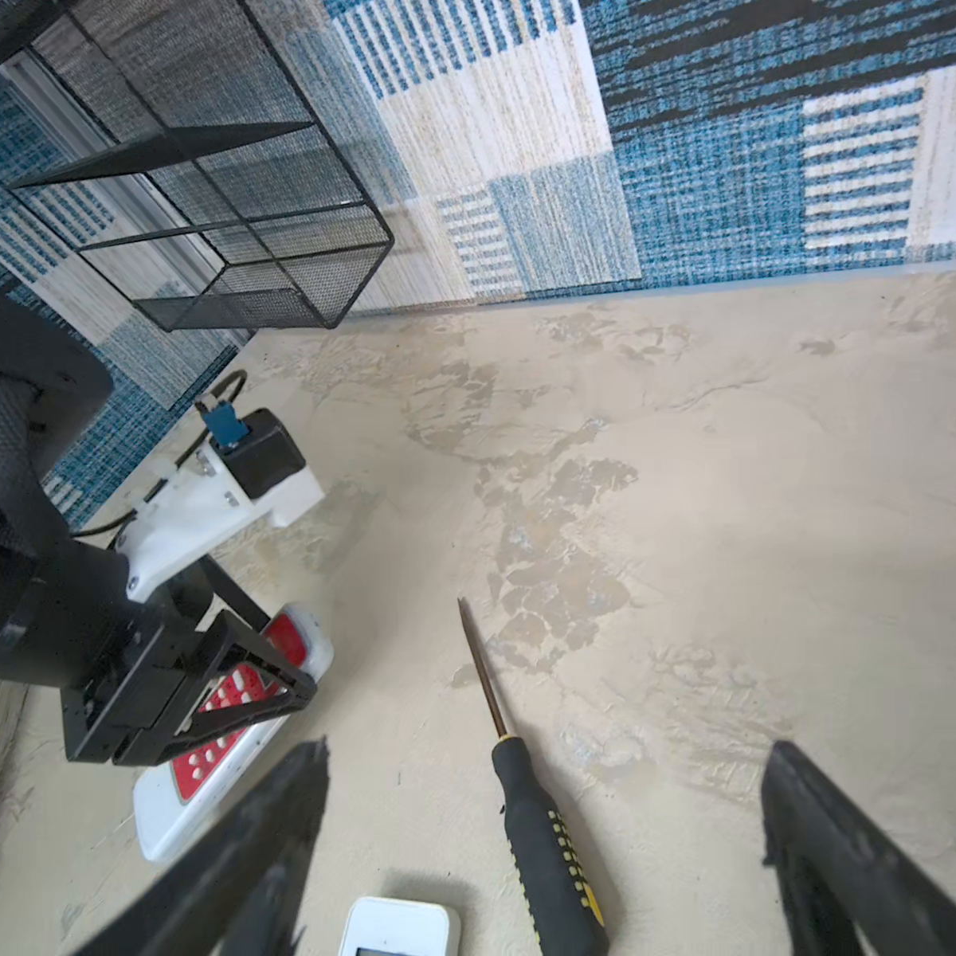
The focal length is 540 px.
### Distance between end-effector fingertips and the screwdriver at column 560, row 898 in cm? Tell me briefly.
It measures 16.2 centimetres.

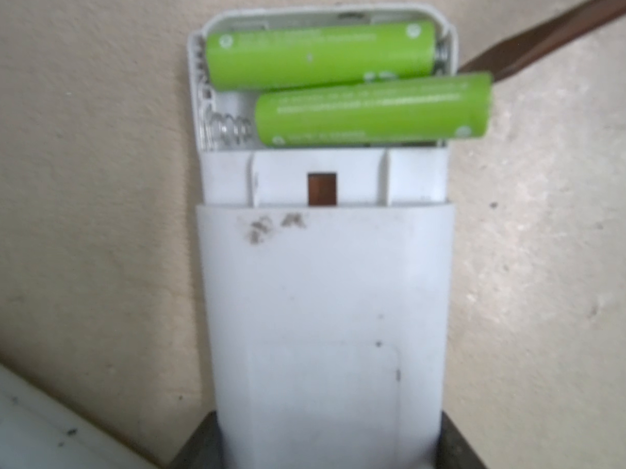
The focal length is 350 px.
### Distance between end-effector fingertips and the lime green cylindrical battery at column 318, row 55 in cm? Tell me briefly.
It measures 8.7 centimetres.

